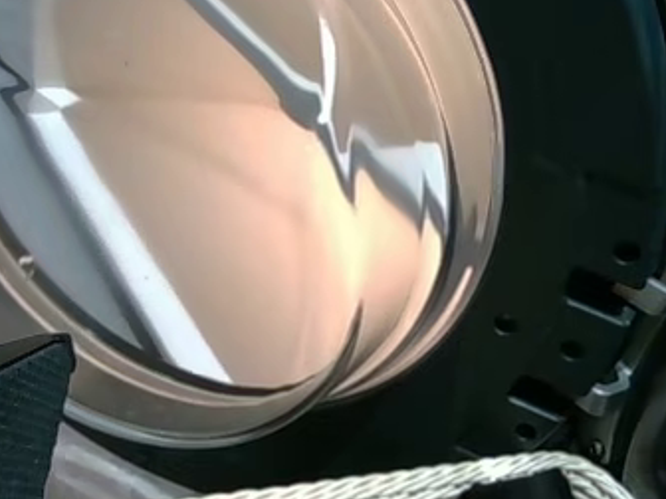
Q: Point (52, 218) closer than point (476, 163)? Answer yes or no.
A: no
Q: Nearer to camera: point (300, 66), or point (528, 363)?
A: point (300, 66)
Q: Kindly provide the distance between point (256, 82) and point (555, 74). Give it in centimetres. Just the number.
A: 11.0
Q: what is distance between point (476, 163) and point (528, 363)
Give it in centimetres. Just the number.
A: 10.0
